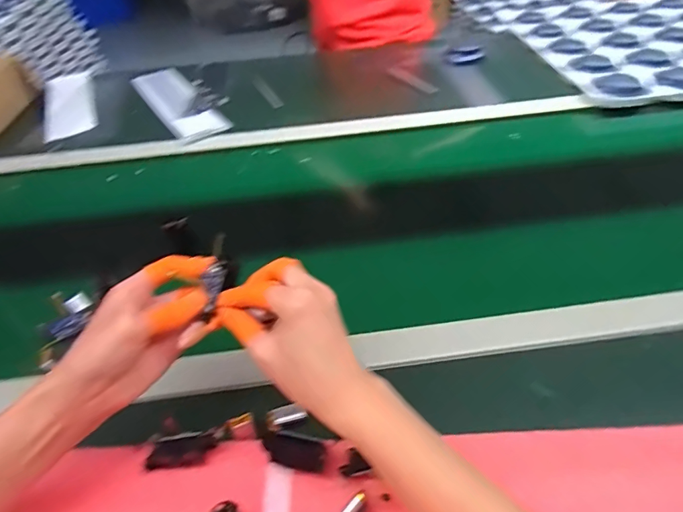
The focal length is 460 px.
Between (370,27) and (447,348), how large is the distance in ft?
3.244

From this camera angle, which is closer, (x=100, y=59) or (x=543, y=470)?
(x=543, y=470)

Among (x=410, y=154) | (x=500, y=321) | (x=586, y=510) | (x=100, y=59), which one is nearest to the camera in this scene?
(x=586, y=510)

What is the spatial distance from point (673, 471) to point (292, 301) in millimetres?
317

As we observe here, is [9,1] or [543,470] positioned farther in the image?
[9,1]

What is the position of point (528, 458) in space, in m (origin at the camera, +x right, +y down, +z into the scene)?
(0.147, 0.160, 0.366)

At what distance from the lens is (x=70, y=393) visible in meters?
0.307

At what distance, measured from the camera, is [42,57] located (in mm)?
1329

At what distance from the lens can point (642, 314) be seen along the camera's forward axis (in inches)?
18.38

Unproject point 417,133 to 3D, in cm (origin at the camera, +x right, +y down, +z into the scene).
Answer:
(12.5, -20.2, 76.3)

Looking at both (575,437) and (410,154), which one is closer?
(575,437)

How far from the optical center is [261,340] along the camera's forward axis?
12.27 inches

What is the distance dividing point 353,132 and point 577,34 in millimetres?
582

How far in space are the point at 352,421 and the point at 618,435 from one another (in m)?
0.236

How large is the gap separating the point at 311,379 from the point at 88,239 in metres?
0.536

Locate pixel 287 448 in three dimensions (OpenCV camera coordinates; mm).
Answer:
(-43, 152, 367)

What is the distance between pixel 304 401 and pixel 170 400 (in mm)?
205

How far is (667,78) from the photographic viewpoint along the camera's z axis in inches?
31.32

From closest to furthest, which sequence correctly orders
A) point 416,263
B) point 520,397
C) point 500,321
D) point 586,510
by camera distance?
point 586,510 → point 520,397 → point 500,321 → point 416,263

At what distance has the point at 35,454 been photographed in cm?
30.6

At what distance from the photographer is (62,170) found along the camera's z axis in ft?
2.443

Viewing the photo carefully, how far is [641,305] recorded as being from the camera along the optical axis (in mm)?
476

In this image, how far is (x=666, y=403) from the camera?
412 mm
